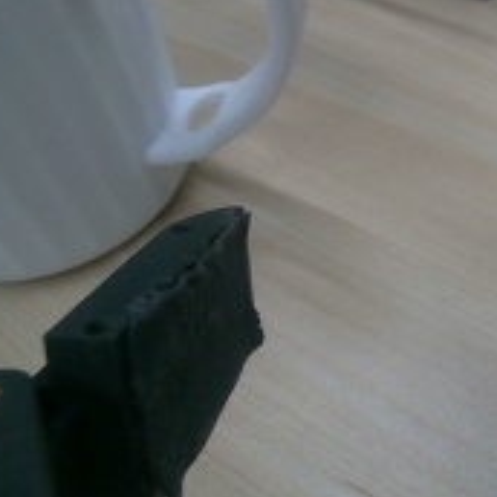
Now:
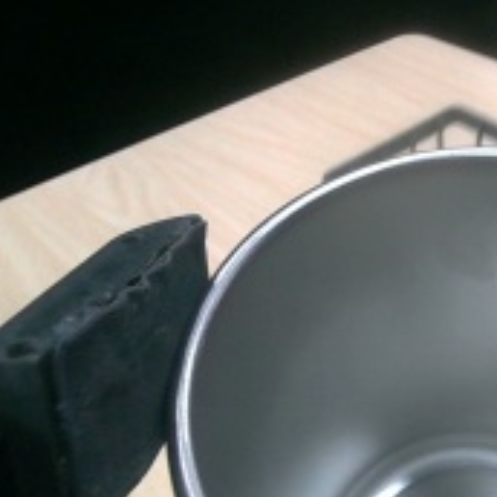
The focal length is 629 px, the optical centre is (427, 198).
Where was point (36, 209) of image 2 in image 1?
out of view
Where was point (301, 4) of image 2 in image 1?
out of view
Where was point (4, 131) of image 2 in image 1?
out of view
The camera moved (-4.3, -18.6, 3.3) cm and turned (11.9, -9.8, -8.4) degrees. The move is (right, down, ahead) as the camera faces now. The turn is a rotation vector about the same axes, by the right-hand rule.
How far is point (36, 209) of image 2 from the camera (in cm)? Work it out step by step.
Match in image 1: out of view, so can't triangulate
Estimated depth ≈ 43.6 cm
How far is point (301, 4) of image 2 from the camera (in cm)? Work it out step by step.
Match in image 1: out of view, so can't triangulate
Estimated depth ≈ 108.9 cm
